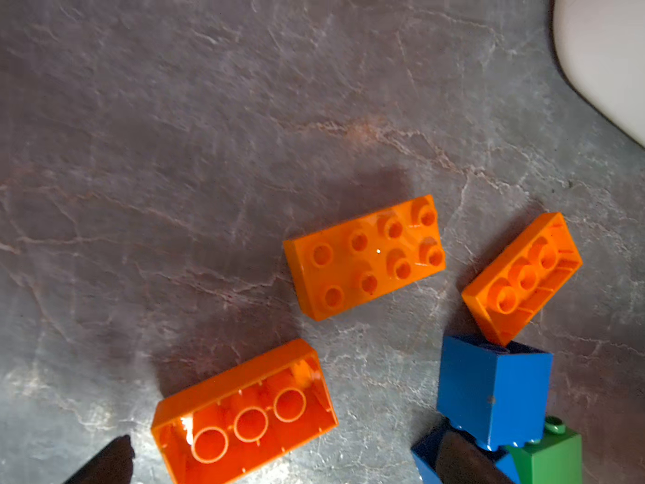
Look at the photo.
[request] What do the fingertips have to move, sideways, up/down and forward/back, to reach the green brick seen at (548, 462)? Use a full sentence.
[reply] Relative to the jaws and in their own frame, the green brick seen at (548, 462) is 126mm right, 53mm down and 32mm forward.
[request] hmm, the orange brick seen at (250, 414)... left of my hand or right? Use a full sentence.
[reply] Relative to my fingers, the orange brick seen at (250, 414) is on my left.
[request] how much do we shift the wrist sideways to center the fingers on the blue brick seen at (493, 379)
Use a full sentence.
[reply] The side offset from the fingertips to the blue brick seen at (493, 379) works out to 92mm right.
